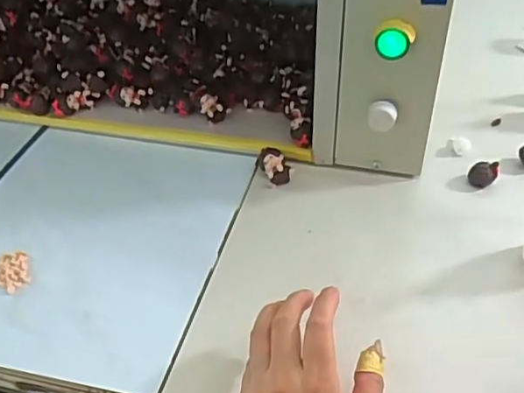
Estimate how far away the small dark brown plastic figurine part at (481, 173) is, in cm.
57.3
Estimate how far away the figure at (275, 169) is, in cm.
58.8
